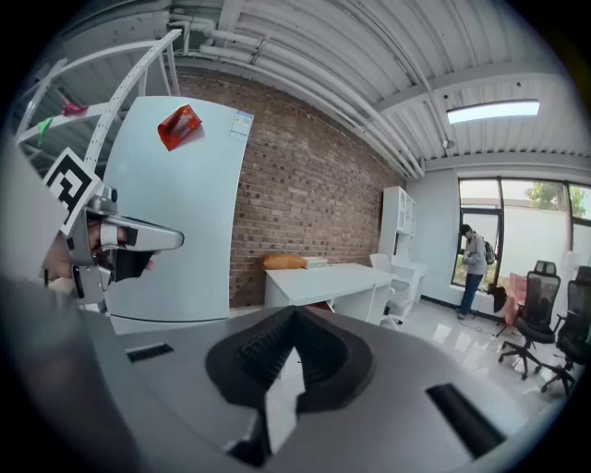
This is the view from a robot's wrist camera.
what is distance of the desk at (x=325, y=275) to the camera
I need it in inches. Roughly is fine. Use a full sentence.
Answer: The desk at (x=325, y=275) sits 42 inches from the camera.
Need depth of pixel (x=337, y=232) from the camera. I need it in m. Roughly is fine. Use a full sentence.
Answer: The depth of pixel (x=337, y=232) is 1.57 meters.
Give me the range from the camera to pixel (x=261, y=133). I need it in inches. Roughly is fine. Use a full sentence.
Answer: The distance between the lens and pixel (x=261, y=133) is 41 inches.
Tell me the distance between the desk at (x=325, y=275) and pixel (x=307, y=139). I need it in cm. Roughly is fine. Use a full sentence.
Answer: The Euclidean distance from the desk at (x=325, y=275) to pixel (x=307, y=139) measures 132 centimeters.
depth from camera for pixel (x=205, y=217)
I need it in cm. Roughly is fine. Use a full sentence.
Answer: From the lens, pixel (x=205, y=217) is about 42 centimeters away.
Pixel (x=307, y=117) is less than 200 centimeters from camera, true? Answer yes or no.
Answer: yes
